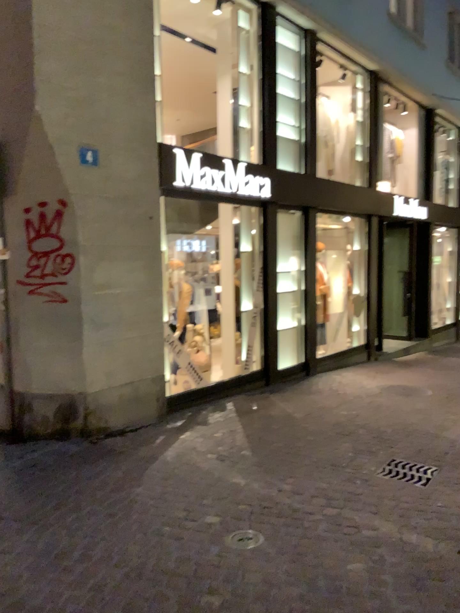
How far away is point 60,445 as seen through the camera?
14.3 ft

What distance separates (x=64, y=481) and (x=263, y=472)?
1.43 metres

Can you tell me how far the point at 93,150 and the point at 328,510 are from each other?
350cm

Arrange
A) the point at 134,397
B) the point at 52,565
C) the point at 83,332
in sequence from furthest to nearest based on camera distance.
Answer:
the point at 134,397
the point at 83,332
the point at 52,565

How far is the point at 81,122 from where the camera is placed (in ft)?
14.6

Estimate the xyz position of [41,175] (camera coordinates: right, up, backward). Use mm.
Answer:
(-1610, 1069, -4367)

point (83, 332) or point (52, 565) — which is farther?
point (83, 332)

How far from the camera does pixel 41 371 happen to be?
462 centimetres

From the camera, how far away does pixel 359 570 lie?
8.27 ft

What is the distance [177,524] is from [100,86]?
3704mm

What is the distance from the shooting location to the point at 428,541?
9.22 ft

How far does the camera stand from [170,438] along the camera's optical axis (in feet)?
14.9

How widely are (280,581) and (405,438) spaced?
2626mm

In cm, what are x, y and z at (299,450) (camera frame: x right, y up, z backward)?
(59, -127, -430)

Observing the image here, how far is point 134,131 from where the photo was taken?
4938 mm

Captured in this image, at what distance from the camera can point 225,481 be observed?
3.62 meters

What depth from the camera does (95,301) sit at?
463 centimetres

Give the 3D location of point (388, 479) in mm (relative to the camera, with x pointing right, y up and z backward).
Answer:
(1155, -1301, -3707)

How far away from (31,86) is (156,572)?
3817mm

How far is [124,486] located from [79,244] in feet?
6.90

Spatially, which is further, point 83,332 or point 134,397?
point 134,397

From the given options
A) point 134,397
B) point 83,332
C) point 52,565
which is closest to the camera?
point 52,565
